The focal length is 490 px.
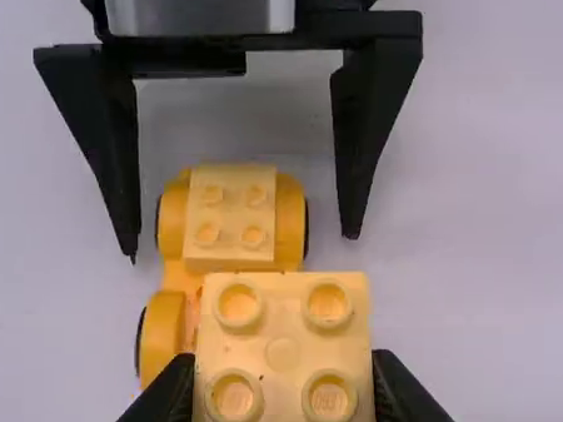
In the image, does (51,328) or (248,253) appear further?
(51,328)

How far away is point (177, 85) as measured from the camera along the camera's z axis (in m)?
0.251

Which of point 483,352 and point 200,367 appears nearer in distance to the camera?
point 200,367

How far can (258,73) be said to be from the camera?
10.11 inches

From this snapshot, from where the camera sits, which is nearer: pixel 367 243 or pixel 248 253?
pixel 248 253

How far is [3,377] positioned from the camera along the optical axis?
0.618 feet

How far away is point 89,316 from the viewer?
7.86 inches

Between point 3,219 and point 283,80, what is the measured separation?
148 mm

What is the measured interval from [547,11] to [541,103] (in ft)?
0.235

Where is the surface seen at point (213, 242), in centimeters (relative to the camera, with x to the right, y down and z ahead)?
(-2.4, 1.1, 17.3)

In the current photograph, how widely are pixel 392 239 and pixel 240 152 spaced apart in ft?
0.268

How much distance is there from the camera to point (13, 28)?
263 mm

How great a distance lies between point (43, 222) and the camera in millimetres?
216

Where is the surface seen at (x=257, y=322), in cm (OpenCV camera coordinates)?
(-0.5, 2.2, 9.8)

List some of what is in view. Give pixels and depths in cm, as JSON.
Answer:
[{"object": "pale yellow block", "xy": [283, 395], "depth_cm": 9.2}]

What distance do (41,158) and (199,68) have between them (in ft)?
0.293

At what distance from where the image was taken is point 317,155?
9.31 inches

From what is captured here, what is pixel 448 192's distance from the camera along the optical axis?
231 mm
